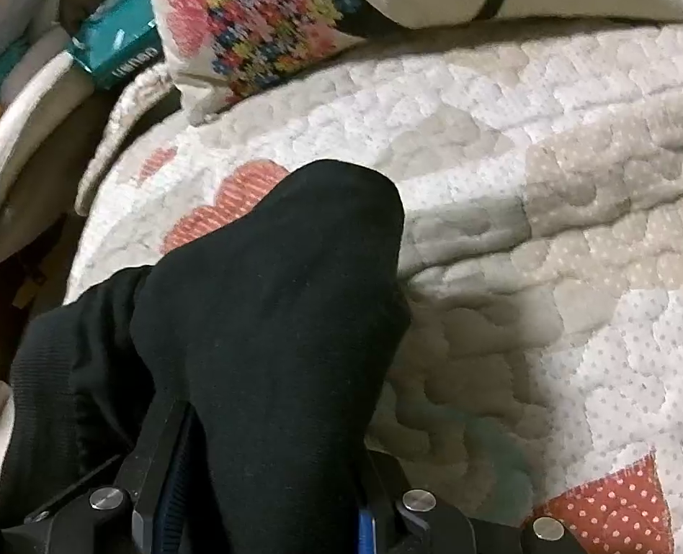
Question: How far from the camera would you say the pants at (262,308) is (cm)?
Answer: around 11.5 centimeters

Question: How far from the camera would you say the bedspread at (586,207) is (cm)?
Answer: around 16.1 centimeters

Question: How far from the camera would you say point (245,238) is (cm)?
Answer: around 13.1 centimeters

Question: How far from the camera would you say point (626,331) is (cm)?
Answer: around 14.2 centimeters

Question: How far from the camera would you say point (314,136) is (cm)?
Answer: around 26.1 centimeters

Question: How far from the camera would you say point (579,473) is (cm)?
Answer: around 12.9 centimeters

